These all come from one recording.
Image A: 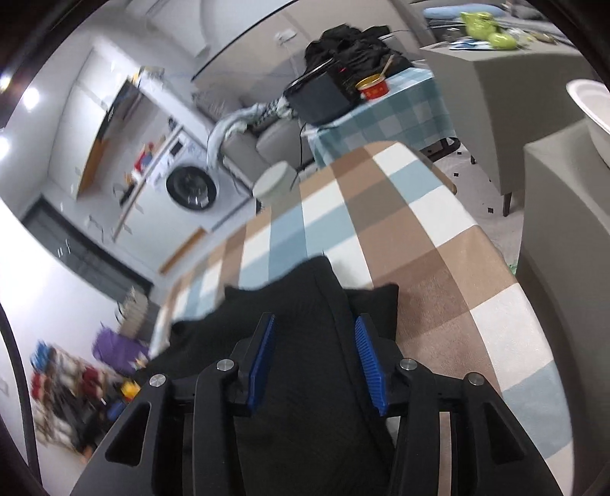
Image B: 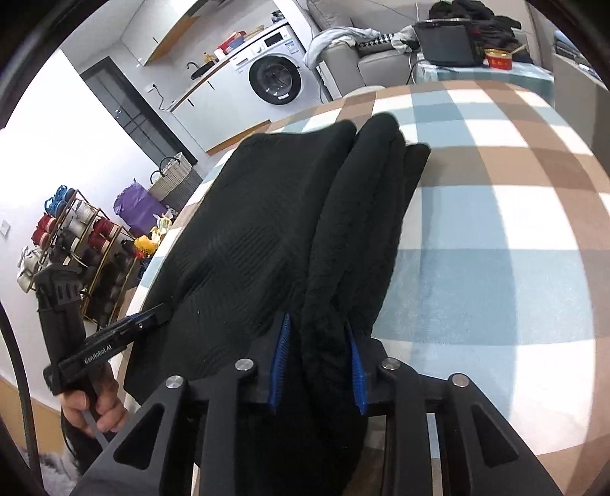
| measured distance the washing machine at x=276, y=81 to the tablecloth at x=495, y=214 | 2.4 m |
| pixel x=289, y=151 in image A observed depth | 1.6 m |
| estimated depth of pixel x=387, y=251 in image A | 0.2 m |
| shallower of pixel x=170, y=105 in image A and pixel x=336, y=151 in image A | pixel x=336, y=151 in image A |
